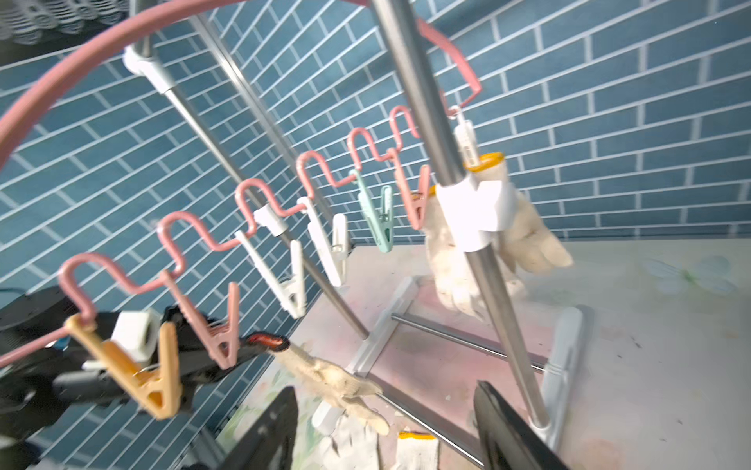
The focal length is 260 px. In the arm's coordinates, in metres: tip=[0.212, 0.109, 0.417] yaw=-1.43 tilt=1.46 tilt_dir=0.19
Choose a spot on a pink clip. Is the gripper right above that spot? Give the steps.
Pink clip: at (220, 338)
Going straight down, the gripper lands: below the picture
Error right in the picture ≈ -0.204 m
Error up in the picture ≈ 0.122 m
Picture right, in the arm's axes = (cos(yaw), sin(yaw)) = (cos(-1.43), sin(-1.43)) = (0.140, -0.990)
Picture up, in the arm's axes = (-sin(yaw), cos(yaw)) = (0.990, 0.140)
Move = error right × picture right + error up × picture up = -0.204 × (0.140, -0.990) + 0.122 × (0.990, 0.140) = (0.092, 0.219) m
New position = tip + move = (0.212, 0.109) + (0.092, 0.219) = (0.304, 0.328) m
Length of the move = √(0.092² + 0.219²) = 0.238 m
Lined up (within 0.02 m)? 0.238 ≥ 0.02, so no
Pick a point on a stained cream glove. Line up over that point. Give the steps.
Stained cream glove: at (322, 376)
Going straight down, the gripper lands: below the picture
Error right in the picture ≈ -0.159 m
Error up in the picture ≈ 0.135 m
Picture right, in the arm's axes = (cos(yaw), sin(yaw)) = (cos(-1.43), sin(-1.43)) = (0.140, -0.990)
Picture up, in the arm's axes = (-sin(yaw), cos(yaw)) = (0.990, 0.140)
Move = error right × picture right + error up × picture up = -0.159 × (0.140, -0.990) + 0.135 × (0.990, 0.140) = (0.111, 0.176) m
New position = tip + move = (0.212, 0.109) + (0.111, 0.176) = (0.323, 0.285) m
Length of the move = √(0.111² + 0.176²) = 0.208 m
Already lined up (within 0.02 m)? 0.208 ≥ 0.02, so no
